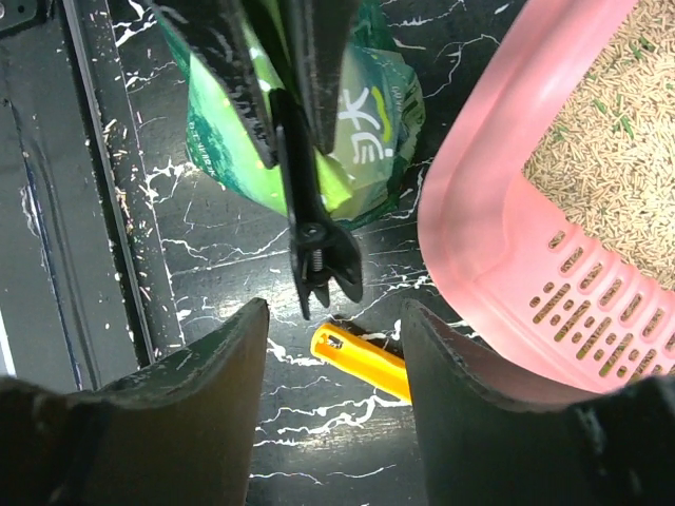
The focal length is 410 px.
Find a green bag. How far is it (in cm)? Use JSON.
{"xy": [381, 116], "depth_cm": 17.1}
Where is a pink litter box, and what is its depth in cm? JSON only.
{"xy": [554, 300], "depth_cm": 19.9}
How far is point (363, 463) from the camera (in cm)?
31.3
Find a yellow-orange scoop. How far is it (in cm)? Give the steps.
Pixel: (357, 357)
Endpoints: (358, 377), (373, 346)
Apparent size = √((373 − 358)² + (377 − 346)²) = 34 px
Physical size ≈ 2.4 cm
Distance from the camera = focal length × physical size ÷ apparent size = 410 × 2.4 ÷ 34 = 28.9 cm
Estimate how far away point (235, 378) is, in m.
0.101
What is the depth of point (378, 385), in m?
0.284
